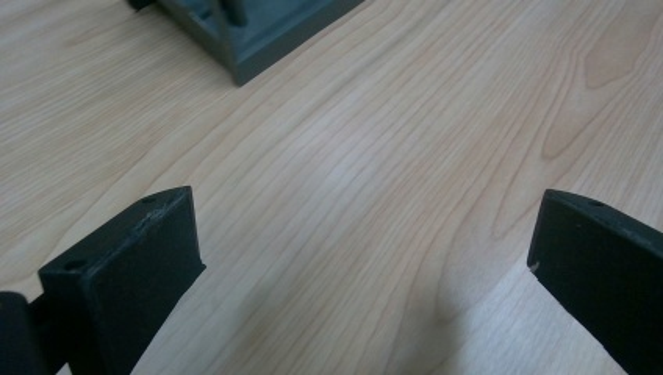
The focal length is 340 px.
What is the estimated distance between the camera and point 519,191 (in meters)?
0.139

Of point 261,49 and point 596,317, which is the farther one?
point 261,49

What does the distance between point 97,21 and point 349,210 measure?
0.592 ft

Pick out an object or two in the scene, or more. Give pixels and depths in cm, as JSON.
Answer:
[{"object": "basket", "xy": [258, 35], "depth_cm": 16.0}]

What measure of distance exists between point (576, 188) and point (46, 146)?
0.226m

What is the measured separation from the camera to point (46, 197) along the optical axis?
13.2 cm

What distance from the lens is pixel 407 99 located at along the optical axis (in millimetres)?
164

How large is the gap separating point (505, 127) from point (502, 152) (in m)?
0.015

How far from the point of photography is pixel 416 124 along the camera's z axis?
0.511ft

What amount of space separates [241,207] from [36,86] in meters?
0.124

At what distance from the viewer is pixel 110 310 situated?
0.058 meters

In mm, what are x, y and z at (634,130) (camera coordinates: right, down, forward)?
(143, -26, 157)

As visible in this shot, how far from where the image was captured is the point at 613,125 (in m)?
0.159

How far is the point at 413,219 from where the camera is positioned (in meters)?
0.132

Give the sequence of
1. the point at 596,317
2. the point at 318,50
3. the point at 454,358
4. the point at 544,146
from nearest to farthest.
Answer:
the point at 596,317 → the point at 454,358 → the point at 544,146 → the point at 318,50

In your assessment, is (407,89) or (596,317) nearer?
(596,317)

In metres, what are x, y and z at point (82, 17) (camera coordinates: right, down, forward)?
(-0.140, -0.095, 0.189)

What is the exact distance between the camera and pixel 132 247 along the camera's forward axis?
6.3cm
